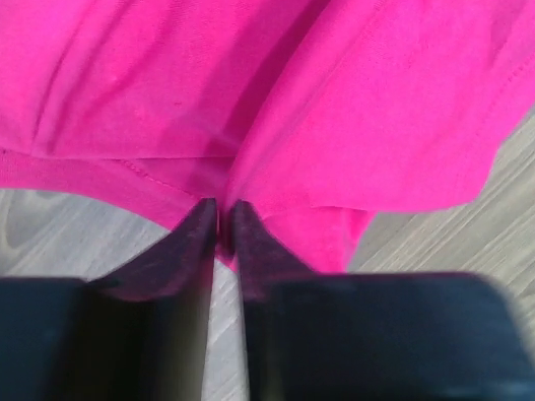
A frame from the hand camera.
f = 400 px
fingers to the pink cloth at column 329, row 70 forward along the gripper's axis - 5.0 cm
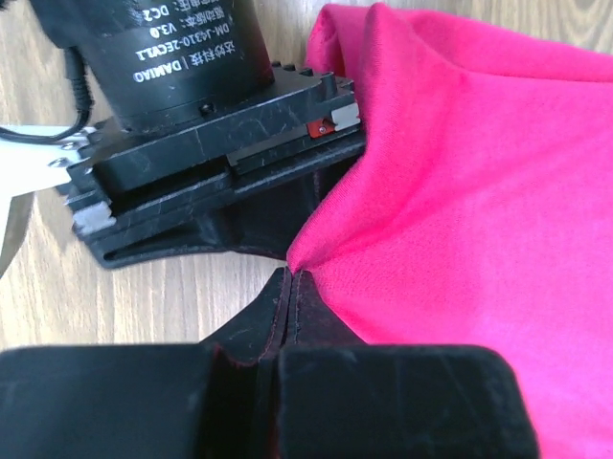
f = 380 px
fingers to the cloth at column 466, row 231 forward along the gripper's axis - 2.9 cm
